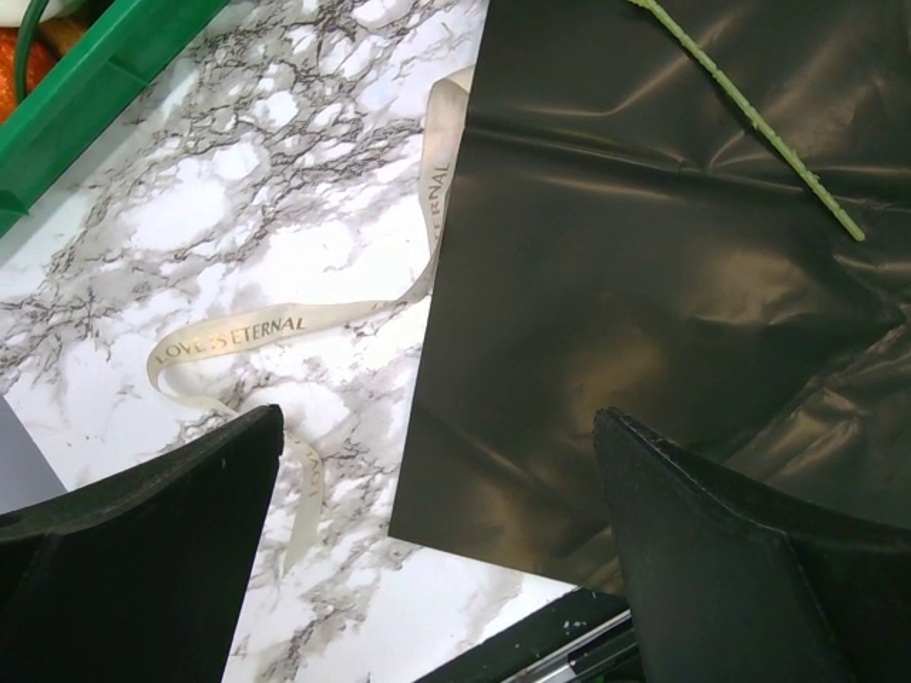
[request] How far do I shift left or right to line up with the cream printed ribbon?
A) 13.4 cm right
B) 13.4 cm left
[reply] B)
[request] How far forward must the end effector still travel before its fingertips come level with the cream printed ribbon?
A) 9.6 cm
B) 16.5 cm
C) 28.6 cm
[reply] B)
